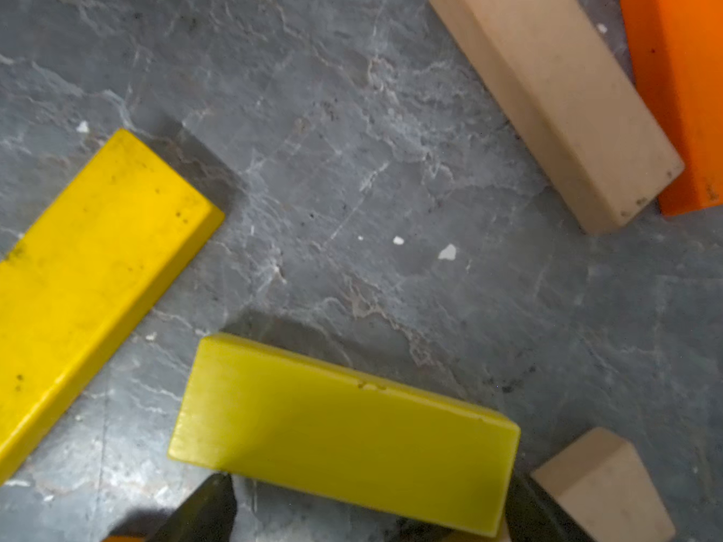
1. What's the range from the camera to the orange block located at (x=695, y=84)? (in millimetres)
107 millimetres
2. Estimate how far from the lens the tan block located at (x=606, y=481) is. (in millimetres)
98 millimetres
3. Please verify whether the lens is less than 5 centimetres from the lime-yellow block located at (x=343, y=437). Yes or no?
no
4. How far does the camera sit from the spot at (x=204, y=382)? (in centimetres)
9.0 centimetres
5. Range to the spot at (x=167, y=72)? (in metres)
0.109 metres
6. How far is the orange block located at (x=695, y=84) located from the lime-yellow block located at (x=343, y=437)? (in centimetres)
14.1 centimetres
